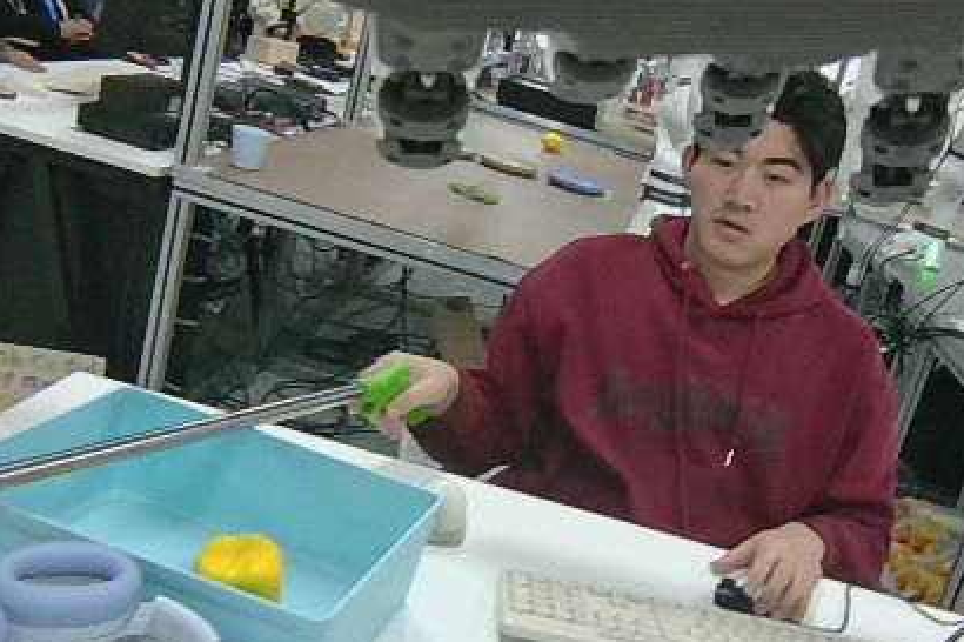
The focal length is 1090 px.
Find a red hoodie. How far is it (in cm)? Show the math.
Pixel: (779, 433)
Edges: (497, 322), (892, 430)
Apparent size = sqrt((892 - 497)^2 + (430 - 322)^2) = 409 px
True size: about 54.8 cm
Distance = focal length * true size / apparent size = 1090 * 54.8 / 409 = 146.0 cm
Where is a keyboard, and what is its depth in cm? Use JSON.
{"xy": [549, 617], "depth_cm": 97.7}
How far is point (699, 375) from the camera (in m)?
1.39
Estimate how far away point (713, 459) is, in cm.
139.4
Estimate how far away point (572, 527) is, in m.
1.20
